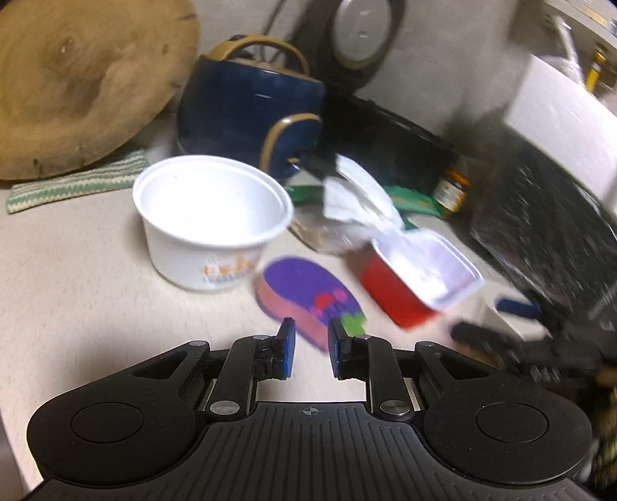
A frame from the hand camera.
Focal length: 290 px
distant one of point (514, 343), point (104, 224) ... point (104, 224)
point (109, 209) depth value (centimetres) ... 28.9
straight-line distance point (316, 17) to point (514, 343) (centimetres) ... 59.8
